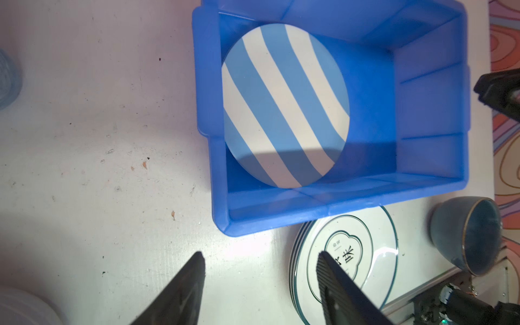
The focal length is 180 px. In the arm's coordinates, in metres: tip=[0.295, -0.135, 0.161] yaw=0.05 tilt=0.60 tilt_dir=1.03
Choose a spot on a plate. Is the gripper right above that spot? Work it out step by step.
Plate: at (286, 95)
Going straight down, the gripper lands at: (235, 229)
Gap right in the picture ≈ 0.086 m
Gap up in the picture ≈ 0.134 m
Picture right, in the arm's axes = (cos(yaw), sin(yaw)) = (cos(0.05), sin(0.05)) = (0.999, 0.050)
Picture up, in the arm's axes = (-sin(yaw), cos(yaw)) = (-0.050, 0.999)
Move = gap right · picture right + gap up · picture up = 0.086 · (0.999, 0.050) + 0.134 · (-0.050, 0.999) = (0.079, 0.138) m
Goal = tip + move = (0.295, -0.135) + (0.079, 0.138) = (0.374, 0.003) m
Distance to move = √(0.079² + 0.138²) = 0.159 m
Lined up (within 0.02 m)? 0.159 ≥ 0.02, so no
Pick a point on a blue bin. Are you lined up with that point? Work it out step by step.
Blue bin: at (394, 43)
Going straight down, the gripper lands at: (235, 229)
Gap right in the picture ≈ 0.294 m
Gap up in the picture ≈ 0.241 m
Picture right, in the arm's axes = (cos(yaw), sin(yaw)) = (cos(0.05), sin(0.05)) = (0.999, 0.050)
Picture up, in the arm's axes = (-sin(yaw), cos(yaw)) = (-0.050, 0.999)
Move = gap right · picture right + gap up · picture up = 0.294 · (0.999, 0.050) + 0.241 · (-0.050, 0.999) = (0.282, 0.255) m
Goal = tip + move = (0.295, -0.135) + (0.282, 0.255) = (0.577, 0.120) m
Distance to move = √(0.282² + 0.255²) = 0.380 m
Lined up (within 0.02 m)? 0.380 ≥ 0.02, so no
